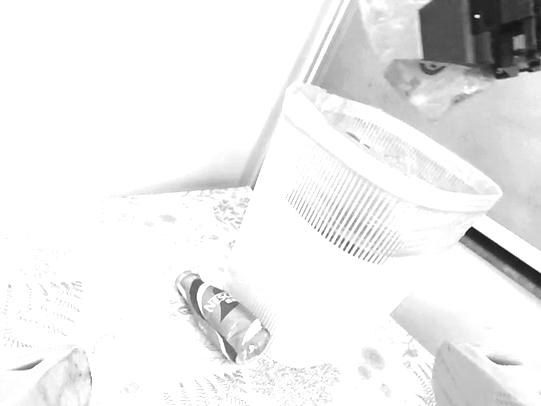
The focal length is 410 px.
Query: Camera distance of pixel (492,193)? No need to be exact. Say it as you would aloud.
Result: Nineteen inches
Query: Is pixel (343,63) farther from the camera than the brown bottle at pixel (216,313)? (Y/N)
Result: Y
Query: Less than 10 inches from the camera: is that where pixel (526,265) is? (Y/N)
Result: N
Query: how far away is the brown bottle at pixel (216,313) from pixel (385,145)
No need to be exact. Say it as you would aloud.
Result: Fourteen inches
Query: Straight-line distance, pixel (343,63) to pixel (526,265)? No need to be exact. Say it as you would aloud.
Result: Twenty inches
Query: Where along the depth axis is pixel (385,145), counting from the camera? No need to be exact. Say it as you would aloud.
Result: Twenty-five inches
